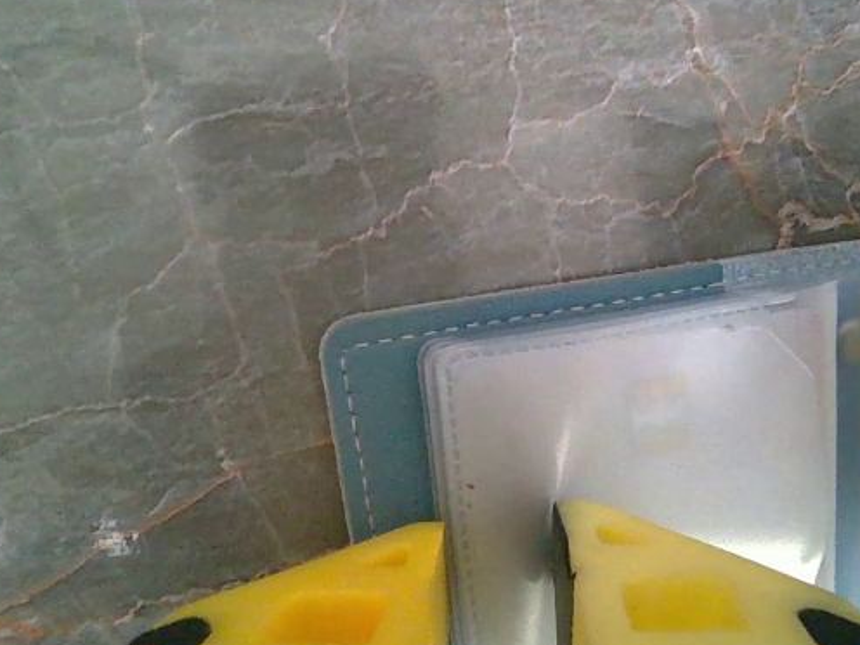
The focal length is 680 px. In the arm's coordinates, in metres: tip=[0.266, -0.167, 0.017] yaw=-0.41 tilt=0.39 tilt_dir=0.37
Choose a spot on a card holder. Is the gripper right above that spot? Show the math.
Card holder: pixel (371, 389)
Going straight down, the gripper lands at: (493, 522)
Gap right in the picture ~ -0.015 m
Gap up in the picture ~ 0.021 m
Picture right, in the arm's axes = (cos(yaw), sin(yaw)) = (cos(-0.41), sin(-0.41)) = (0.917, -0.399)
Picture up, in the arm's axes = (-sin(yaw), cos(yaw)) = (0.399, 0.917)
Move = gap right * picture right + gap up * picture up = -0.015 * (0.917, -0.399) + 0.021 * (0.399, 0.917) = (-0.005, 0.025) m
New position = tip + move = (0.266, -0.167) + (-0.005, 0.025) = (0.261, -0.142) m
Distance to move = sqrt((-0.005)**2 + 0.025**2) = 0.025 m
Lined up (within 0.02 m)? 0.025 >= 0.02, so no
